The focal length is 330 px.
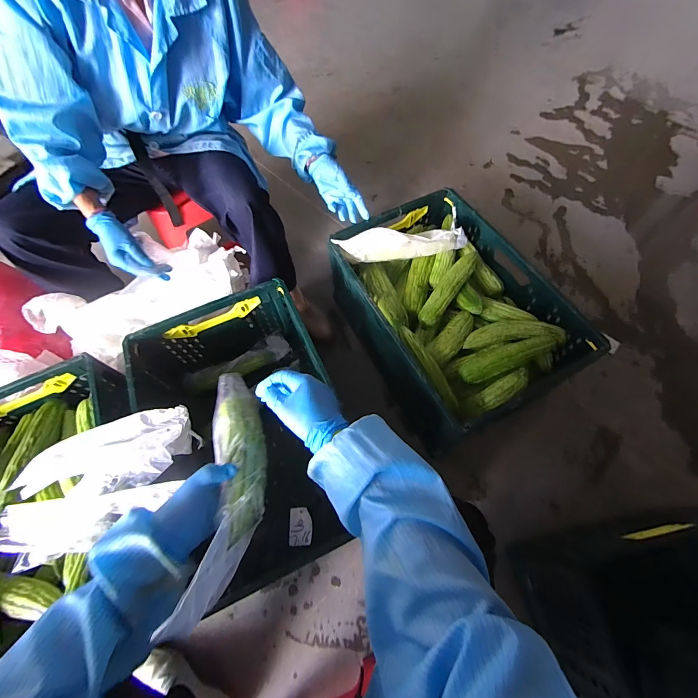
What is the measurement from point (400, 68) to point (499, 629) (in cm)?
258.4

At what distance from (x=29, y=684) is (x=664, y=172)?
2.269 meters

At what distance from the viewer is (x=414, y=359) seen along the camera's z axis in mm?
716

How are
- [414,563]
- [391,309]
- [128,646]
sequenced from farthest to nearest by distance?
[391,309], [128,646], [414,563]

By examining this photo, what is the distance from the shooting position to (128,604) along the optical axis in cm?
35.0

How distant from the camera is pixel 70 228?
807 millimetres

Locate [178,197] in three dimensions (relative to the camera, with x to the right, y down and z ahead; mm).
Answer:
(-482, -428, 938)

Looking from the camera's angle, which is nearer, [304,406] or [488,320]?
[304,406]

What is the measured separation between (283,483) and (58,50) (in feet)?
3.203

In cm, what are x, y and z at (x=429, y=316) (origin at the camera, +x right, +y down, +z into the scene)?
(19.6, -7.9, 80.3)

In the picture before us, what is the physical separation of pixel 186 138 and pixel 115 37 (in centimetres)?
22.5

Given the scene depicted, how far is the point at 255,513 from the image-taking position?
429 millimetres

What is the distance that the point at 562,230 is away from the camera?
1.283 meters

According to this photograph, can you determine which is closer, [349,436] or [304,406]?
[349,436]

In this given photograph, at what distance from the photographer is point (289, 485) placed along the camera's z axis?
868 millimetres

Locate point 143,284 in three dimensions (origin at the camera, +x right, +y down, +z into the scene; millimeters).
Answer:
(-544, -172, 879)

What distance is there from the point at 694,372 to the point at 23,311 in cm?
185.2

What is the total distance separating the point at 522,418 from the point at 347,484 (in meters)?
0.691

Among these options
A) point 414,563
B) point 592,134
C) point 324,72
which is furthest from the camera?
point 324,72

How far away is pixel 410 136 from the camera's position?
1568 millimetres

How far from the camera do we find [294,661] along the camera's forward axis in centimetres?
72.1

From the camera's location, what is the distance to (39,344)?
2.898 ft
